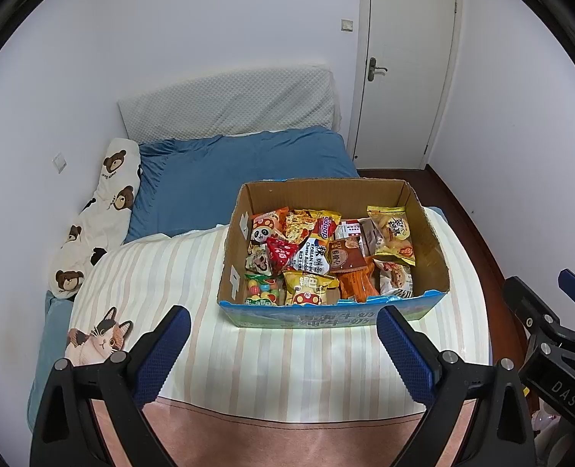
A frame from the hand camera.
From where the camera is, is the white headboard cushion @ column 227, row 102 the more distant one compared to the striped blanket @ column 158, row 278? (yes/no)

yes

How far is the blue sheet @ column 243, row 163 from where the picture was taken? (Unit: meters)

Around 1.234 m.

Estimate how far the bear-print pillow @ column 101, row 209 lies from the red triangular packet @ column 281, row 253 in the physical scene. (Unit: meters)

approx 1.090 m

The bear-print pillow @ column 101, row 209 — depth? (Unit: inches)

It's 36.1 in away.

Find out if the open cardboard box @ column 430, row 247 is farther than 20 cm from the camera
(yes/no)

yes

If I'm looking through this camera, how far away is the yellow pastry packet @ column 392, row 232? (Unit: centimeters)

About 38.6 cm.

